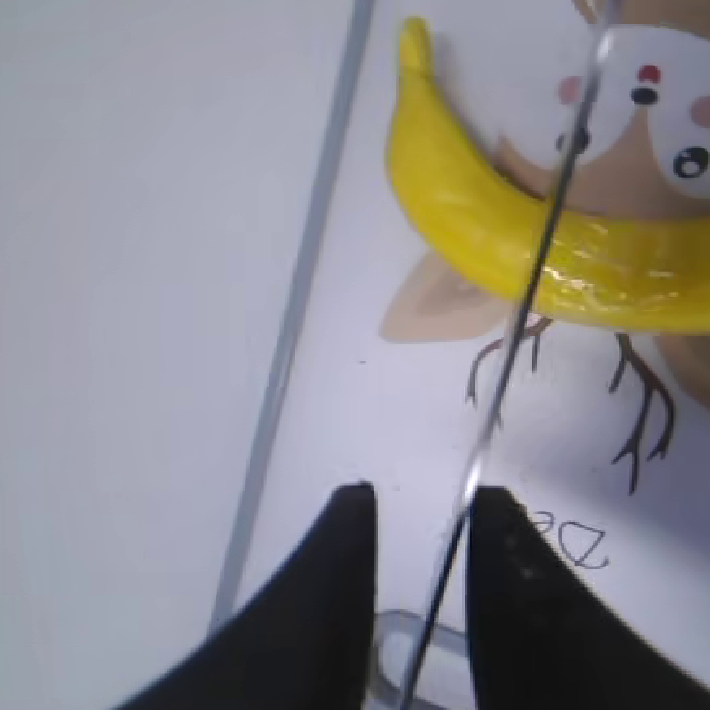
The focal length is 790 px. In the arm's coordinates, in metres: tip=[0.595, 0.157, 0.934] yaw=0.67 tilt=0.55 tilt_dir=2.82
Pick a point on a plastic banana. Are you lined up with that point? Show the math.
Plastic banana: pixel (610, 250)
Where the gripper would land: (558, 474)
Offset right in the picture ≈ 0.021 m
Offset up in the picture ≈ 0.068 m
Picture right, in the arm's axes = (cos(yaw), sin(yaw)) = (cos(0.67), sin(0.67)) = (0.784, 0.621)
Picture up, in the arm's axes = (-sin(yaw), cos(yaw)) = (-0.621, 0.784)
Move = offset right × picture right + offset up × picture up = 0.021 × (0.784, 0.621) + 0.068 × (-0.621, 0.784) = (-0.026, 0.066) m
Goal = tip + move = (0.595, 0.157) + (-0.026, 0.066) = (0.569, 0.223) m
Length of the move = √((-0.026)² + 0.066²) = 0.071 m
Lined up (within 0.02 m)? 0.071 ≥ 0.02, so no
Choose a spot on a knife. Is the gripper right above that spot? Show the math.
Knife: pixel (530, 281)
Where the gripper would land: (558, 474)
Offset right in the picture ≈ -0.003 m
Offset up in the picture ≈ 0.059 m
Picture right, in the arm's axes = (cos(yaw), sin(yaw)) = (cos(0.67), sin(0.67)) = (0.784, 0.621)
Picture up, in the arm's axes = (-sin(yaw), cos(yaw)) = (-0.621, 0.784)
Move = offset right × picture right + offset up × picture up = -0.003 × (0.784, 0.621) + 0.059 × (-0.621, 0.784) = (-0.039, 0.044) m
Goal = tip + move = (0.595, 0.157) + (-0.039, 0.044) = (0.556, 0.201) m
Length of the move = √((-0.039)² + 0.044²) = 0.059 m
Lined up (within 0.02 m)? 0.059 ≥ 0.02, so no
